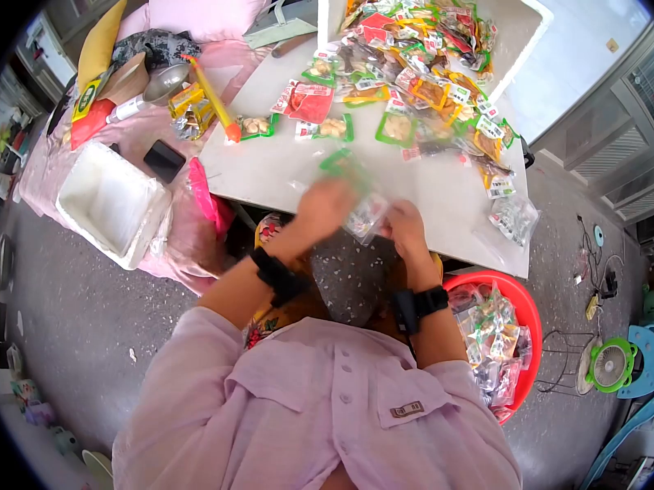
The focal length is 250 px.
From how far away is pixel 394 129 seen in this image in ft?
1.655

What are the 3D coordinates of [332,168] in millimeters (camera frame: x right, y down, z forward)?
(10, -145, 460)

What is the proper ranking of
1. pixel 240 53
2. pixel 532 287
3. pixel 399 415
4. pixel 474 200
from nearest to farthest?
1. pixel 399 415
2. pixel 474 200
3. pixel 240 53
4. pixel 532 287

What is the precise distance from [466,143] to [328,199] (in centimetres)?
38.1

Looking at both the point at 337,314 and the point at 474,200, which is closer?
the point at 474,200

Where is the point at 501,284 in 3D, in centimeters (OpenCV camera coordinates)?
(63.8, 14.8, 74.6)

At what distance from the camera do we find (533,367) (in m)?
0.642

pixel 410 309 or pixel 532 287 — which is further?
pixel 532 287

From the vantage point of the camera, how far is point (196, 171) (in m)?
0.480

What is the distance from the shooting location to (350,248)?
36.23 inches

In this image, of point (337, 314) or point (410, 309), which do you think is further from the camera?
point (337, 314)

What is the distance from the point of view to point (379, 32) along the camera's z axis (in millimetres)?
518

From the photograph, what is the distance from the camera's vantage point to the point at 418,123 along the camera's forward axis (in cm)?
50.4

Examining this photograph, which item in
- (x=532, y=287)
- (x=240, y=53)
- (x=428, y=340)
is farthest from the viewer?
(x=532, y=287)

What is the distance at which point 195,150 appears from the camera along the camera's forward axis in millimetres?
539

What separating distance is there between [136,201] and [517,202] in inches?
35.49

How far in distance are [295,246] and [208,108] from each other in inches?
19.28

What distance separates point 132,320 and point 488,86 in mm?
1632

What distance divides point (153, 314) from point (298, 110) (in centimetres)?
96.6

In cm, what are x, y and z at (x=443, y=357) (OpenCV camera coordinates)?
(17.9, 17.5, 32.9)

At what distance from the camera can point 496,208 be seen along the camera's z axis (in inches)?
18.22

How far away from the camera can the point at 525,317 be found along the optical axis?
2.340 feet

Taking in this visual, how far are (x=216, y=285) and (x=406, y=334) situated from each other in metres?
0.284
